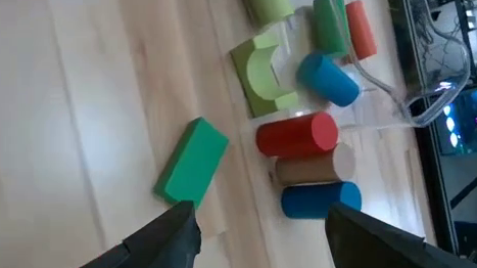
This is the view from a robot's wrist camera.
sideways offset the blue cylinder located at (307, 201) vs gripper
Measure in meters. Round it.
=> right 0.05 m
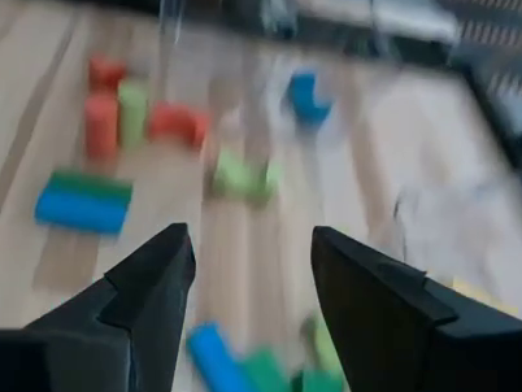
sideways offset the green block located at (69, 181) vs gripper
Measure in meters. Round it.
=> left 0.14 m
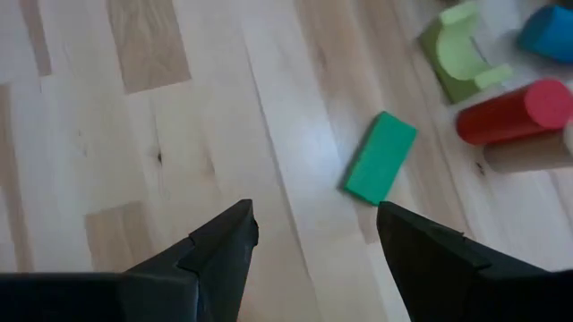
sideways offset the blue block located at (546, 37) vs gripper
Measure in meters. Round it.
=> right 0.17 m
